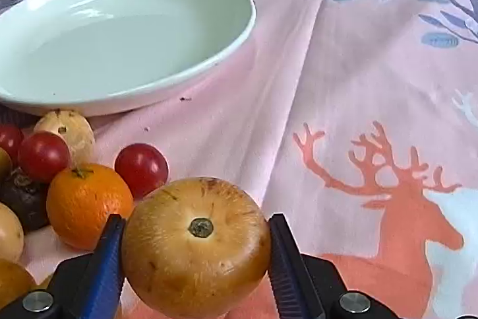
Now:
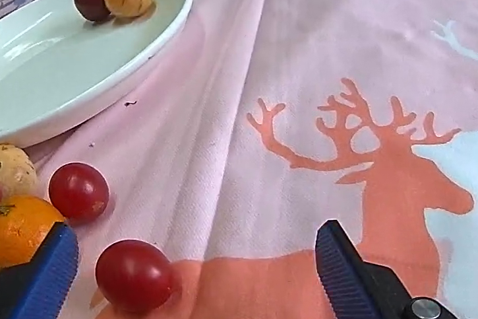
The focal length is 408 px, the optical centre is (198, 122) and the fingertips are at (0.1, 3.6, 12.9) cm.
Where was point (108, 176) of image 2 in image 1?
[168, 160]
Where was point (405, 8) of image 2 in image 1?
[433, 72]
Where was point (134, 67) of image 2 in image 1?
[201, 69]
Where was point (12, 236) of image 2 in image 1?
[88, 197]
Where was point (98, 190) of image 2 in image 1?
[161, 171]
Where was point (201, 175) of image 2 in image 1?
[251, 177]
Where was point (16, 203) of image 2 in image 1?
[92, 169]
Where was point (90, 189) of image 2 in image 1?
[155, 168]
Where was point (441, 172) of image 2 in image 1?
[442, 215]
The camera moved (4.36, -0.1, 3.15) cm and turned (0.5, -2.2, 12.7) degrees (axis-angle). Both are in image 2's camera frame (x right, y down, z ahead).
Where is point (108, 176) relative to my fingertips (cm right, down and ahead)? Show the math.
Same point in image 1: (168, 160)
Lens distortion: small
With the camera's turn undone = (168, 160) rotated by (-0.5, 2.2, -12.7) degrees = (193, 167)
Parallax in x = 193 - 108 = 85 px
Pixels from centre = 193 - 198 = -5 px
Depth = (focal length * move right - pixels from centre * move ahead) / parallax = (408 * 4.36 - (-5) * 3.15) / 85 = (1778.88 - (-15.75)) / 85 = 1794.63 / 85 = 21.1 cm
Right of the camera = (x - centre x) * depth / focal length = (108 - 198) * 21.1 / 408 = -4.7 cm
Down from the camera = (y - centre y) * depth / focal length = (176 - 122) * 21.1 / 408 = 2.8 cm
Offset = (right, down, depth) - fingertips = (-4.7, 2.8, 21.1) - (0.1, 3.6, 12.9) = (-4.8, -0.8, 8.2) cm
Between the fingers? no
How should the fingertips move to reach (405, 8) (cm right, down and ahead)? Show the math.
Same point in image 1: (433, 72)
Lens distortion: too large to triangulate
Depth ≈ 24.7 cm
Right of the camera ≈ 14.2 cm
Down from the camera ≈ -7.8 cm
Offset = (right, down, depth) - fingertips = (14.2, -7.8, 24.7) - (0.1, 3.6, 12.9) = (14.1, -11.4, 11.8) cm
Between the fingers? no
